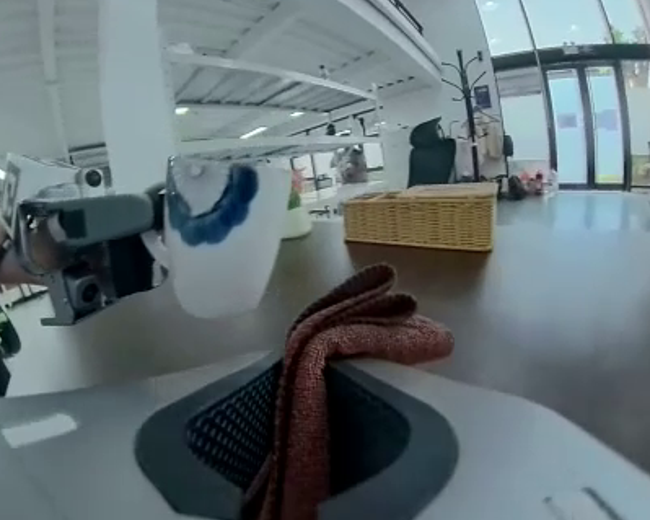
Of the spot at x=439, y=204 and the spot at x=489, y=108, the one sitting further away is the spot at x=489, y=108.
Of the spot at x=323, y=59 and the spot at x=230, y=38, the one sitting further away is the spot at x=323, y=59.
Of the spot at x=276, y=79 and the spot at x=105, y=74, the one sitting further away is the spot at x=276, y=79.
The range from the camera to the spot at x=272, y=359 is 10 cm.
The straight-line distance between the spot at x=105, y=74 and the spot at x=272, y=359 is 108 cm.
